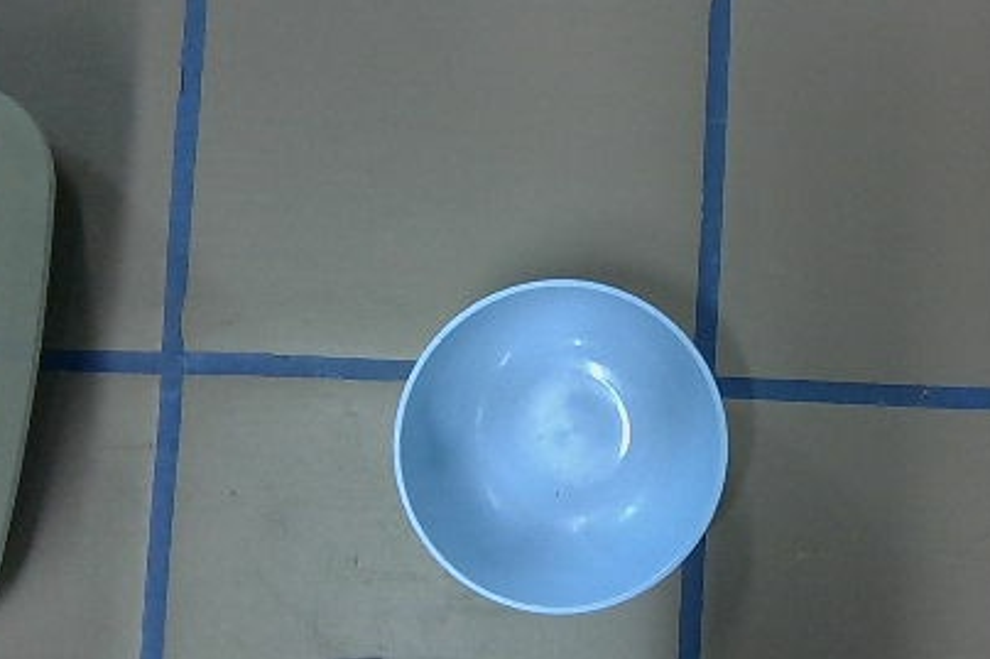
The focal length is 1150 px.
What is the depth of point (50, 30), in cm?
50.8
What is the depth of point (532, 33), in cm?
51.1
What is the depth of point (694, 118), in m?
0.512
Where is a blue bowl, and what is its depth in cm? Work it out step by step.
Location: (562, 444)
Edges: (393, 447), (726, 447)
Span in pixels = 726 − 393 = 333 px
Actual span ≈ 13.8 cm
Distance from the camera = focal length × actual span / span in pixels = 1150 × 13.8 / 333 = 47.7 cm
